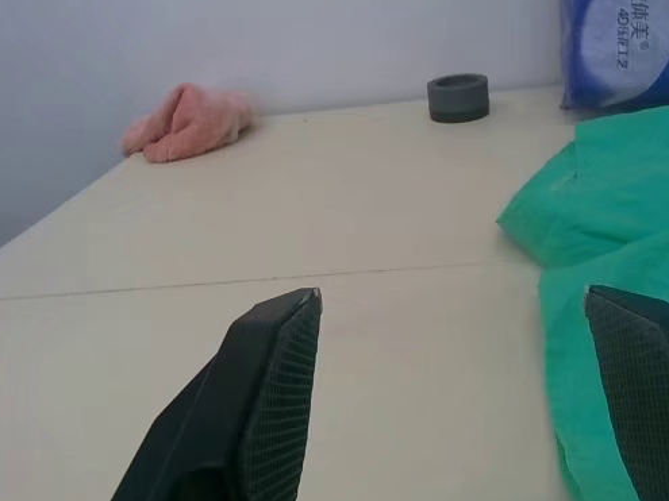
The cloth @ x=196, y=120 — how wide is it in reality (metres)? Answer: 0.071 m.
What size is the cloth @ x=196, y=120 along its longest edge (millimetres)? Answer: 145 mm.
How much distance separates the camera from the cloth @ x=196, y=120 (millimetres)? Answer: 529 mm.
